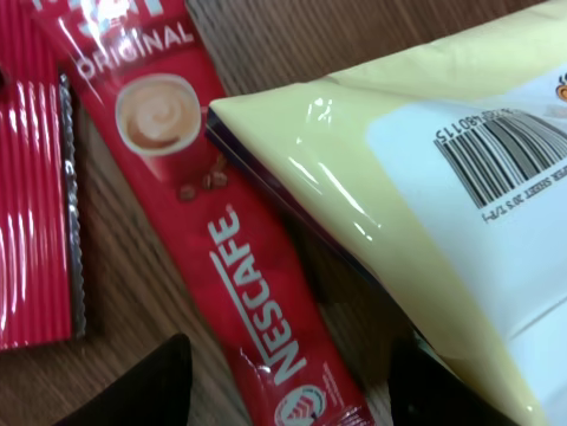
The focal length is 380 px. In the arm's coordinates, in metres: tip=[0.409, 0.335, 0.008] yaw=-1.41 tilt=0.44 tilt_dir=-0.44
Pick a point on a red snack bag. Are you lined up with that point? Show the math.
Red snack bag: pixel (225, 220)
Going straight down, the gripper lands at: (288, 351)
Offset right in the image: about -0.015 m
Offset up in the image: about 0.033 m
Image right, in the arm's axes = (cos(yaw), sin(yaw)) = (cos(-1.41), sin(-1.41)) = (0.160, -0.987)
Image up, in the arm's axes = (-sin(yaw), cos(yaw)) = (0.987, 0.160)
Move = offset right * image right + offset up * image up = -0.015 * (0.160, -0.987) + 0.033 * (0.987, 0.160) = (0.030, 0.020) m
Goal = tip + move = (0.409, 0.335) + (0.030, 0.020) = (0.439, 0.355) m
Distance to move = sqrt(0.030^2 + 0.020^2) = 0.036 m
Lined up (within 0.02 m)? 0.036 >= 0.02, so no
